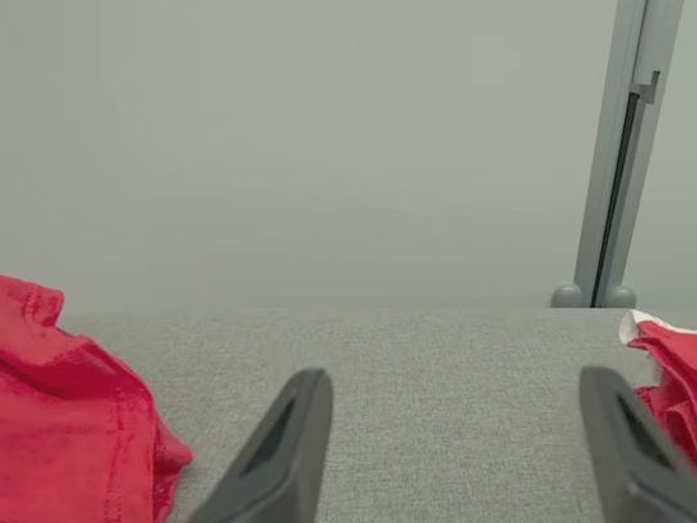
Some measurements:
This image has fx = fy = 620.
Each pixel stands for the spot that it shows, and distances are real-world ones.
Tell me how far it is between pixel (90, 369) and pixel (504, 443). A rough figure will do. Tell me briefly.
Around 196mm.
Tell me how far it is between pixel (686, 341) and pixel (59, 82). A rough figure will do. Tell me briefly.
Around 695mm.
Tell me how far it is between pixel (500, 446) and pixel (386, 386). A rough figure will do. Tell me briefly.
Around 84mm.
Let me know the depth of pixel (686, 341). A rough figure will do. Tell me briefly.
Estimated at 282mm.
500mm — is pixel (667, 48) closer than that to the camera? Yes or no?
no
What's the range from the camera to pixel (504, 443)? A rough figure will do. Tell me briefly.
Roughly 304mm from the viewpoint.
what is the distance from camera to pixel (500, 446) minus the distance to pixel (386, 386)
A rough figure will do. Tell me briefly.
Roughly -60mm.
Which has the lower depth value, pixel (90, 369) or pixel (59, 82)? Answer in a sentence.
Pixel (90, 369) is nearer.
